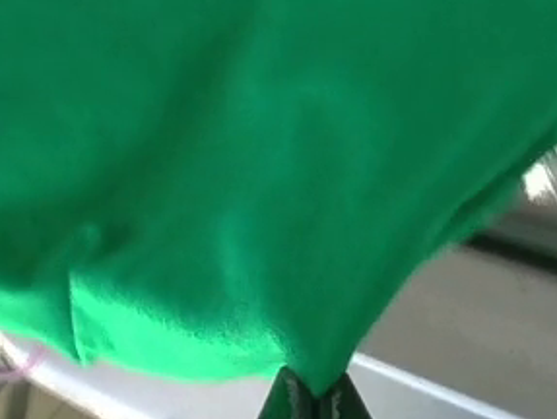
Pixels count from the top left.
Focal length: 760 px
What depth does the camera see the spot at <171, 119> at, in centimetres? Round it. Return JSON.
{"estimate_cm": 20}
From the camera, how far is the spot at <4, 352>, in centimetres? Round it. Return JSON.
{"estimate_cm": 101}
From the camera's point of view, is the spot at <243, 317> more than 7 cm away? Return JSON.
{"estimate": true}
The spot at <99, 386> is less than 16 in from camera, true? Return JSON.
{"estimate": false}
